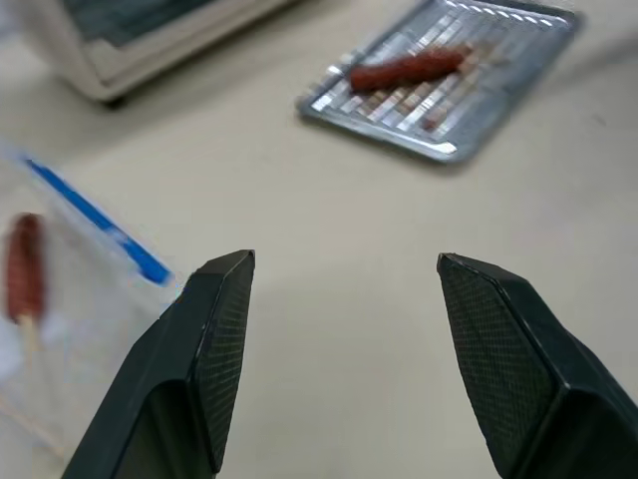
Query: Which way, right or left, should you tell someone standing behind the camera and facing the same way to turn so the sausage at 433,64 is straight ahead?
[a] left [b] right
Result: [b]
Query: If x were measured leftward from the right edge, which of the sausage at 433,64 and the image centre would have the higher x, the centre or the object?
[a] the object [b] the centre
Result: [b]
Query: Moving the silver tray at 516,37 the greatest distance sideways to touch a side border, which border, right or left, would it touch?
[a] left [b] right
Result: [a]
